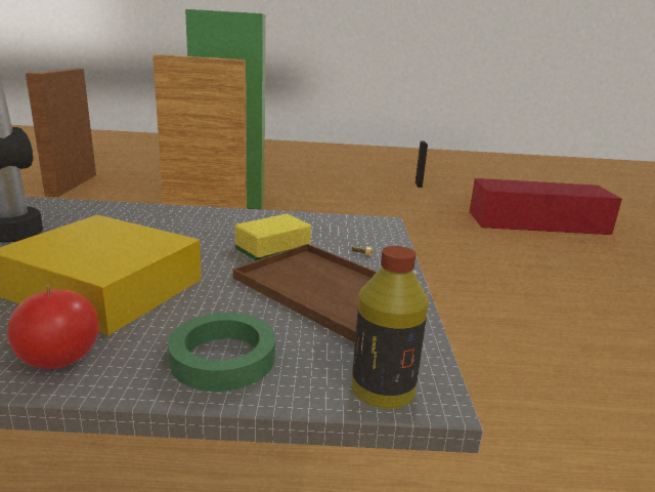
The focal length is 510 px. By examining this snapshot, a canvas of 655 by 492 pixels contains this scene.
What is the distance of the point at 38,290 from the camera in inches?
23.26

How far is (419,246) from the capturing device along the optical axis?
258.0 cm

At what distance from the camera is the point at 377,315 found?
446 millimetres

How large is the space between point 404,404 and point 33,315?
355mm

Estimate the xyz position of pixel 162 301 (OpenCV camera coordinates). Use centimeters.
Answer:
(-20.6, 7.0, 63.6)

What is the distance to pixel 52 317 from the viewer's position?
47.3 centimetres

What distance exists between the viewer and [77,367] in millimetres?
509

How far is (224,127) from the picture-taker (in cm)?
237.6

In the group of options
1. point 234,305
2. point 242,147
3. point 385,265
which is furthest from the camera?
point 242,147

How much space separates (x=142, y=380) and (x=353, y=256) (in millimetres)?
400

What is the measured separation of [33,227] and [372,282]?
612 millimetres

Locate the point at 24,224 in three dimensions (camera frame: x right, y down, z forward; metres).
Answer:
(-0.469, -0.032, 0.788)

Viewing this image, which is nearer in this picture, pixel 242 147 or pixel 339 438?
pixel 339 438

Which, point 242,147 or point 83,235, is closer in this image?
point 83,235

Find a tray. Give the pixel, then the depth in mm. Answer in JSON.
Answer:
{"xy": [311, 285], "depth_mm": 700}

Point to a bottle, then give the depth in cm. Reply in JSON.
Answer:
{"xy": [390, 332], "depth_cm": 44.7}

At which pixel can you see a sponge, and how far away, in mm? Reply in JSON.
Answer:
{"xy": [271, 236], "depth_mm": 770}

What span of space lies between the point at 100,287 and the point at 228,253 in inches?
10.54

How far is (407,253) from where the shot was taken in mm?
450

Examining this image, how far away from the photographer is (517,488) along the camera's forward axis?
1.19 m
